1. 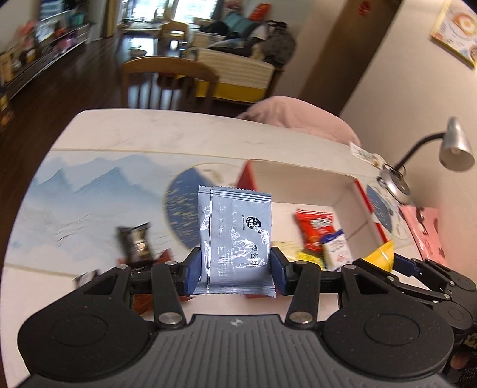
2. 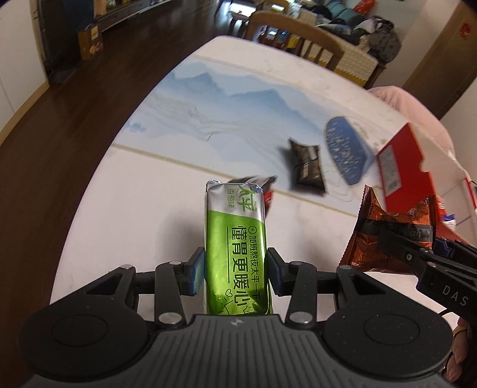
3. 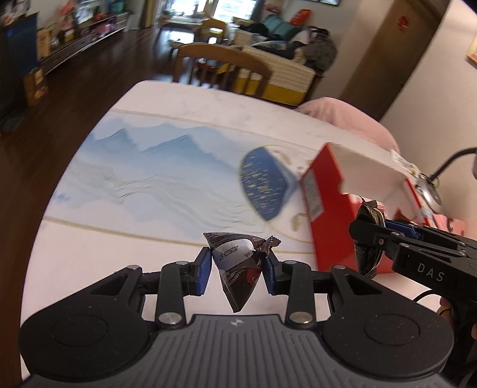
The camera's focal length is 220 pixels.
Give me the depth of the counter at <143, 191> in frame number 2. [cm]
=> around 24.4 cm
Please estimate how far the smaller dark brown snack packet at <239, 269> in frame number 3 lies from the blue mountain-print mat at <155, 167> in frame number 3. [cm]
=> around 28.5 cm
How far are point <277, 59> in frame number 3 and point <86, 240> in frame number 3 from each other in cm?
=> around 197.8 cm
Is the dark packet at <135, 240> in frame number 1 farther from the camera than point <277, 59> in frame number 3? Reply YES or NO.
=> NO
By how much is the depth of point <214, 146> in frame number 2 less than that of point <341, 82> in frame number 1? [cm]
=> 180.8 cm
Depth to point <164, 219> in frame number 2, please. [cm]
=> around 23.5 cm
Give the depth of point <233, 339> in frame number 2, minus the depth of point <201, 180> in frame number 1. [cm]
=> -41.4 cm
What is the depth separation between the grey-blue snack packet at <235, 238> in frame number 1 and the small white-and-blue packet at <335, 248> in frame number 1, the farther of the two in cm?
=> around 24.7 cm
